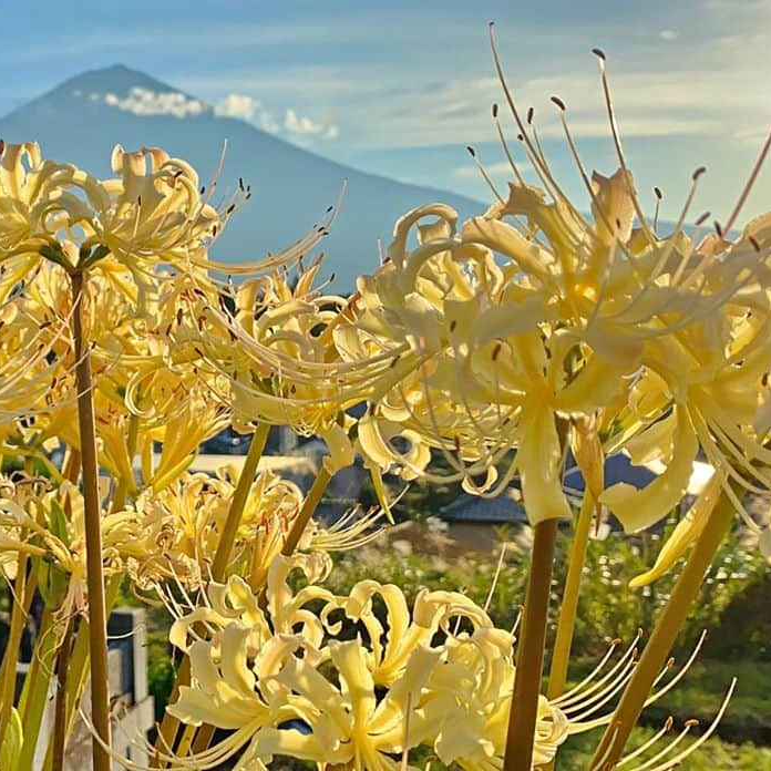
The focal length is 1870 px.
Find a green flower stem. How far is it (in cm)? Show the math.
Position in the image: (224, 559)
Edges: (182, 749), (260, 423)
Apparent size = √((260 - 182)² + (749 - 423)²) = 335 px
Real size ≈ 25.0 cm
Distance = focal length × real size / apparent size = 1870 × 25.0 / 335 = 139.6 cm
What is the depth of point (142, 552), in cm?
141.3
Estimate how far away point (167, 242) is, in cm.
140.1
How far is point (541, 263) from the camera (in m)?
1.280
